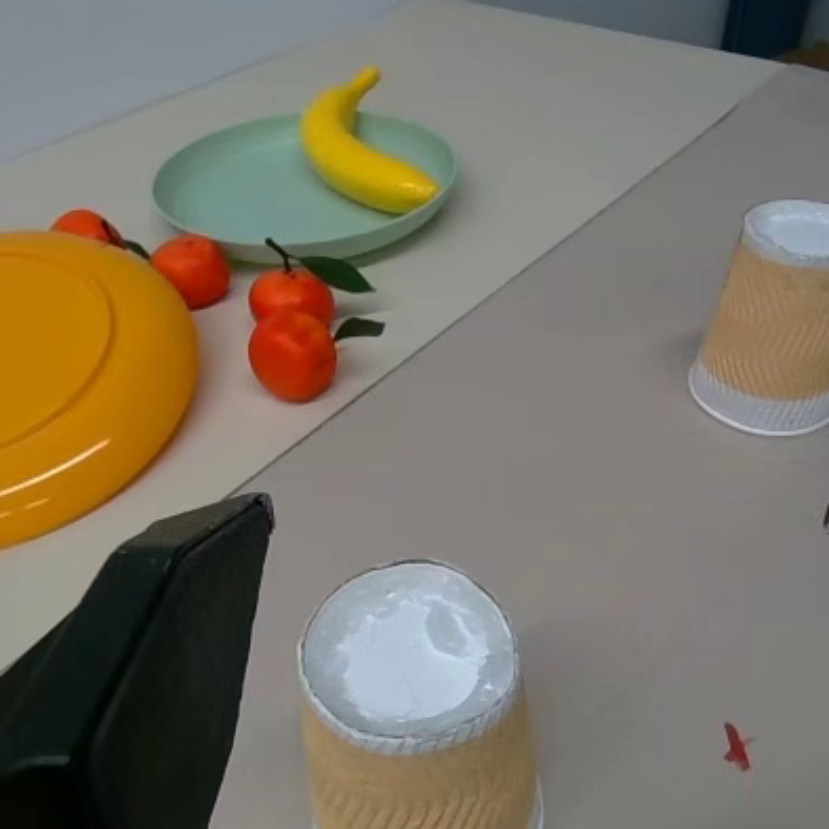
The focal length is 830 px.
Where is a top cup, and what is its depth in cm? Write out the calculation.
Pixel: (769, 373)
Endpoints: (751, 432), (827, 205)
Apparent size = √((827 - 751)² + (432 - 205)²) = 239 px
Actual size ≈ 10.1 cm
Depth = focal length · actual size / apparent size = 830 · 10.1 / 239 = 35.1 cm
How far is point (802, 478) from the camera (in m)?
0.352
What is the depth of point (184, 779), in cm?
7.4
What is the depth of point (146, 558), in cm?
7.6
